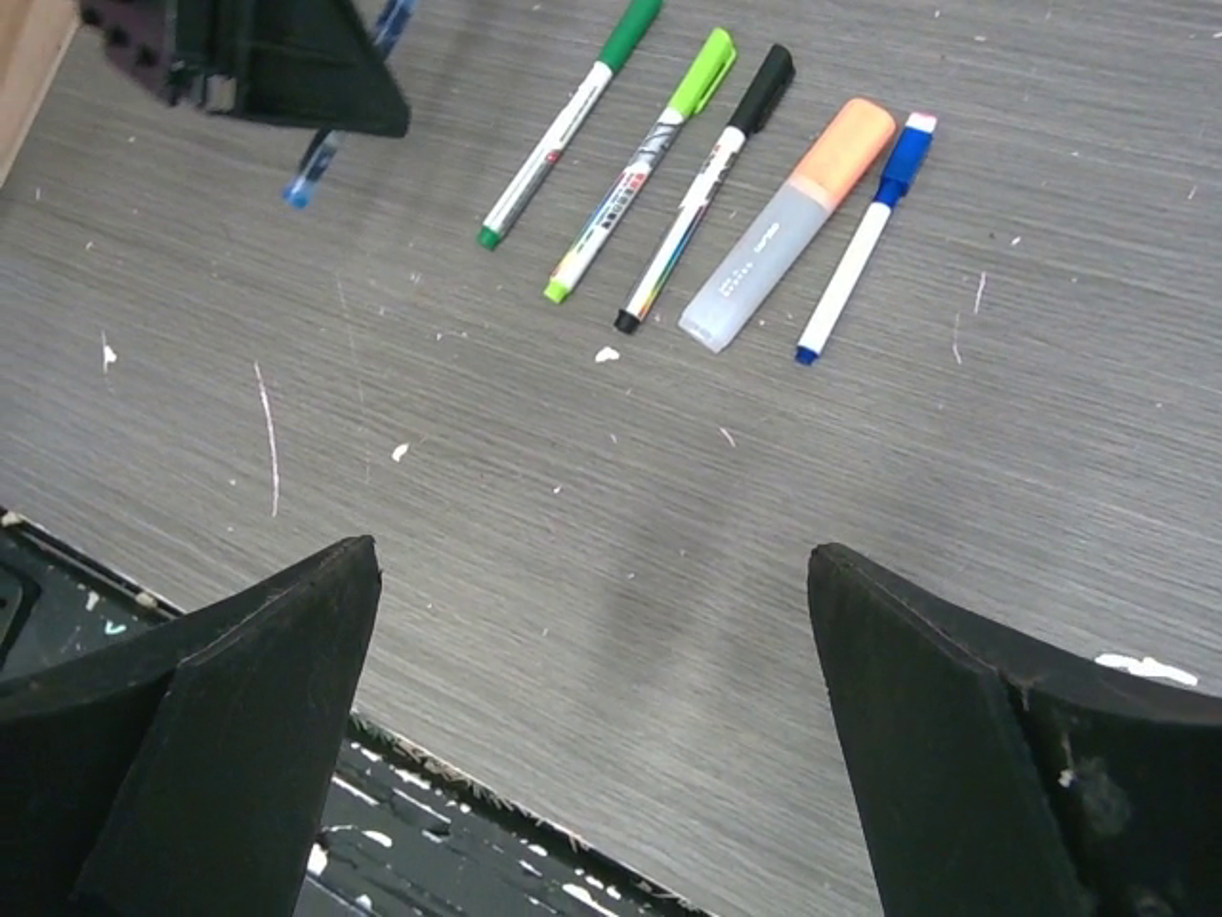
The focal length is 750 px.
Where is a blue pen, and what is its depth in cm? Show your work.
Location: (913, 142)
Opposite edges: (805, 364), (927, 115)
Span in the image = √((927 - 805)² + (364 - 115)²) = 277 px
Real span ≈ 11.0 cm
Distance from the camera = focal length · real span / span in the image = 750 · 11.0 / 277 = 29.8 cm
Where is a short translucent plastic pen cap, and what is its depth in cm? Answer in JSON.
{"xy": [718, 52], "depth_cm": 32.8}
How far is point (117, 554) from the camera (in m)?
0.381
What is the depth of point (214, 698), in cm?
8.8
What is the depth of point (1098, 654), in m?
0.266
